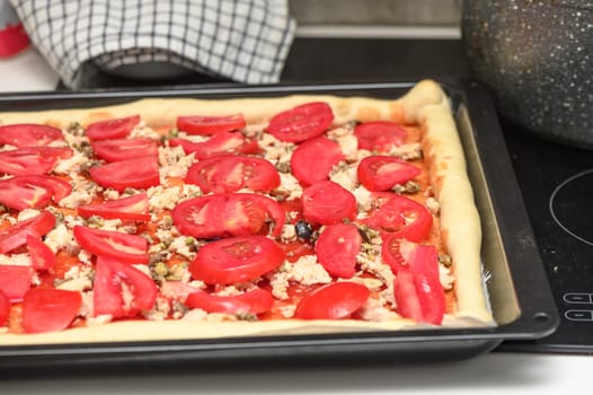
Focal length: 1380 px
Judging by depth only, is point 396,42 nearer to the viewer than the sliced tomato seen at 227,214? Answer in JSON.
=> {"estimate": false}
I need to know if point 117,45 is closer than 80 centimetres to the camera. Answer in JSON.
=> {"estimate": false}
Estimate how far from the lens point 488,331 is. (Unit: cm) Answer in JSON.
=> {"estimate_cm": 79.1}
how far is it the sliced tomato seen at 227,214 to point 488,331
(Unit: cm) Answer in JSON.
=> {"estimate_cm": 20.1}
